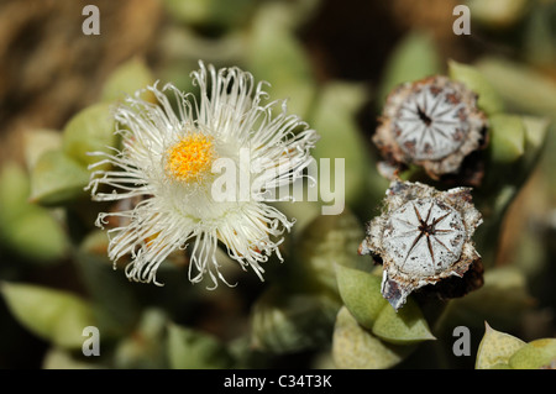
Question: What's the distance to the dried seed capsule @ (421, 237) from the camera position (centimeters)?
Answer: The dried seed capsule @ (421, 237) sits 7.9cm from the camera.

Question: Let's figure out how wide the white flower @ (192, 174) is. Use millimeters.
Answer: To fit around the white flower @ (192, 174), the fingers should spread 17mm.

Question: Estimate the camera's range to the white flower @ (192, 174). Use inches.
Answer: The white flower @ (192, 174) sits 3.4in from the camera.

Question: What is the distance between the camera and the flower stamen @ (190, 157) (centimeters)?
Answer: Along the camera's viewing axis, the flower stamen @ (190, 157) is 8.6cm out.

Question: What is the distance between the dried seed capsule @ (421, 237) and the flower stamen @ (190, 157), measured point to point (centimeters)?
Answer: Between the dried seed capsule @ (421, 237) and the flower stamen @ (190, 157), the distance is 1.9cm.

